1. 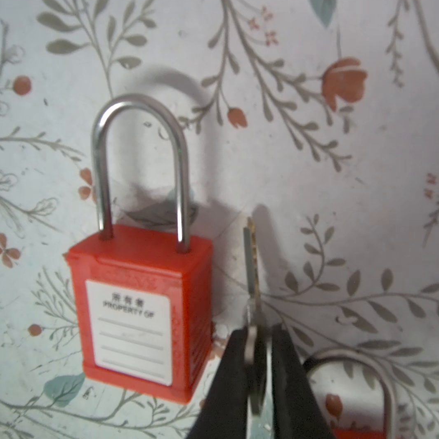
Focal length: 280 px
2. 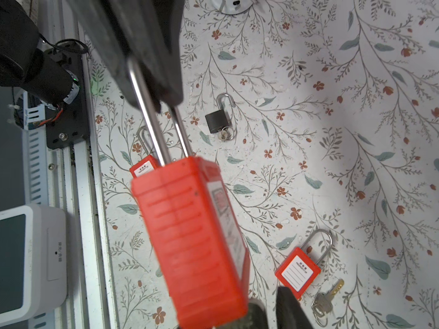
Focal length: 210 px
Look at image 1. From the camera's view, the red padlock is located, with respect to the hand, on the left.
